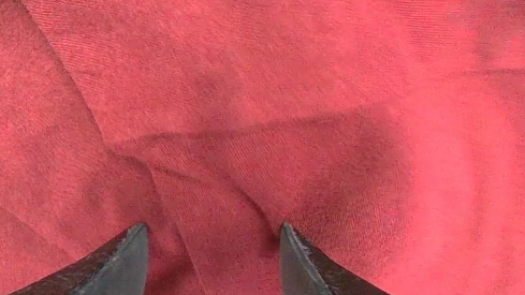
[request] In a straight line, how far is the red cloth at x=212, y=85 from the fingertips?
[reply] I'd put it at 0.052 meters.
